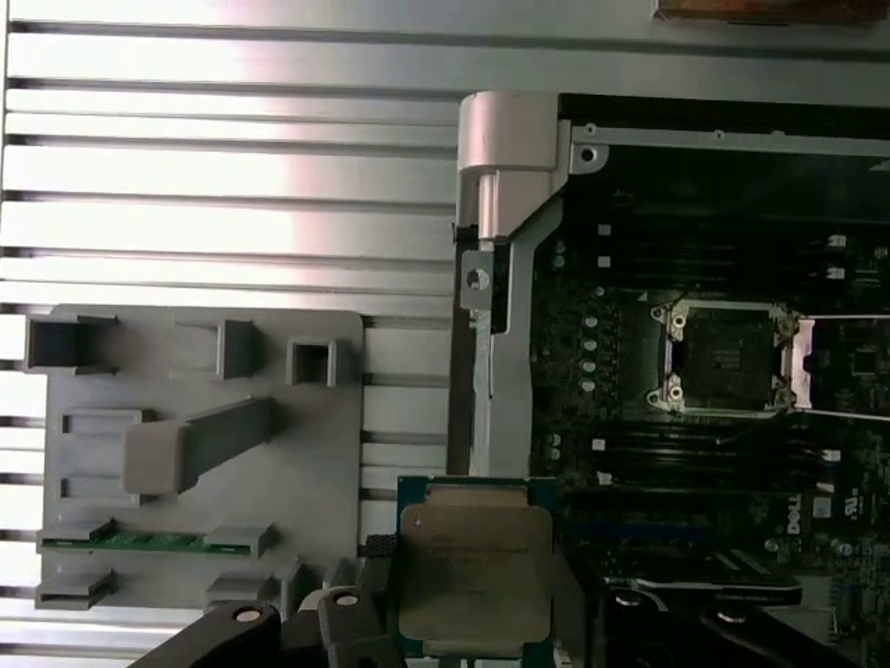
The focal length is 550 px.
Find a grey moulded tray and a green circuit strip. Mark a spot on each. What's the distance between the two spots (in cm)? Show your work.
Grey moulded tray: at (205, 425), depth ≈ 26.9 cm
Green circuit strip: at (121, 542), depth ≈ 35.8 cm
Gap in the image plane ≈ 13.1 cm
Depth gap = 35.8 − 26.9 = 8.9 cm
Distance = √(gap in the image plane² + depth gap²) = √(13.1² + 8.9²) = 15.8 cm
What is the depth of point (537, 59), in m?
0.385
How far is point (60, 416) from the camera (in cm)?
36.6
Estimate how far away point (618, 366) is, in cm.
35.7
